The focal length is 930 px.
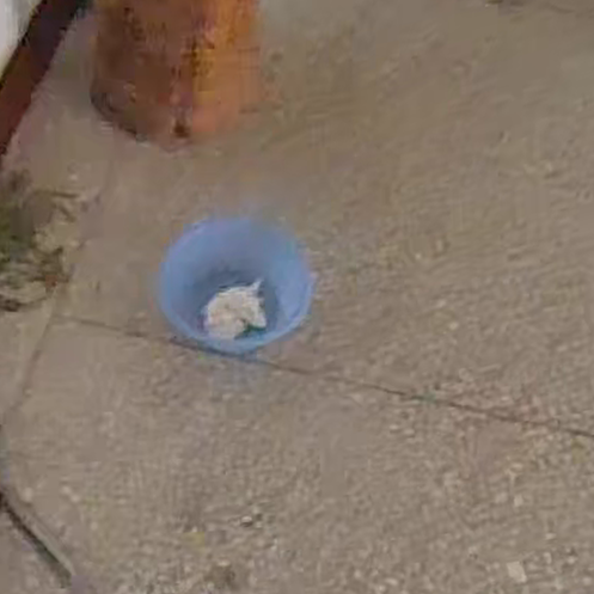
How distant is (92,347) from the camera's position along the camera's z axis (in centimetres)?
141.5

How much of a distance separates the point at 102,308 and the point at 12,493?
33.7 centimetres

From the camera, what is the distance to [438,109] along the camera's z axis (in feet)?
5.790

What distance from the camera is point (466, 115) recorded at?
176.3 centimetres

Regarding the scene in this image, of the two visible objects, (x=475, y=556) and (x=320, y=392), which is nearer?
(x=475, y=556)

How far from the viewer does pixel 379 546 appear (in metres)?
1.260

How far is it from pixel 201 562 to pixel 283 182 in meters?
0.715

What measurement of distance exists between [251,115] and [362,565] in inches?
33.25

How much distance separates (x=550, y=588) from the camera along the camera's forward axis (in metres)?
1.252

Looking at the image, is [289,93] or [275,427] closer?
[275,427]

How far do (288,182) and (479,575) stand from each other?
759mm

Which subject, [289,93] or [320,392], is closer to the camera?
[320,392]

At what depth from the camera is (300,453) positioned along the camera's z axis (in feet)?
4.402

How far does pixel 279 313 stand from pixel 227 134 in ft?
1.325

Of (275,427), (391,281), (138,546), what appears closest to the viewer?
(138,546)

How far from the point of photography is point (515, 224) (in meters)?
1.637

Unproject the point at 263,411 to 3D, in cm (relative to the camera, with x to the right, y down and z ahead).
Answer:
(-5.0, 17.1, 137.8)

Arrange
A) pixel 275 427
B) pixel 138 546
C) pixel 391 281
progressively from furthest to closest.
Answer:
pixel 391 281 > pixel 275 427 > pixel 138 546

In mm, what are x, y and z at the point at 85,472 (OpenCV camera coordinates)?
(-302, 250, 1293)

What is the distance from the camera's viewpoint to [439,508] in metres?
1.297

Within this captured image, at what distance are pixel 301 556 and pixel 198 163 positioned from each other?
0.746 metres

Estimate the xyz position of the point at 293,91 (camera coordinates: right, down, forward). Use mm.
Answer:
(-9, -372, 1730)

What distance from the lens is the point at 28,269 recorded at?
1.475 m
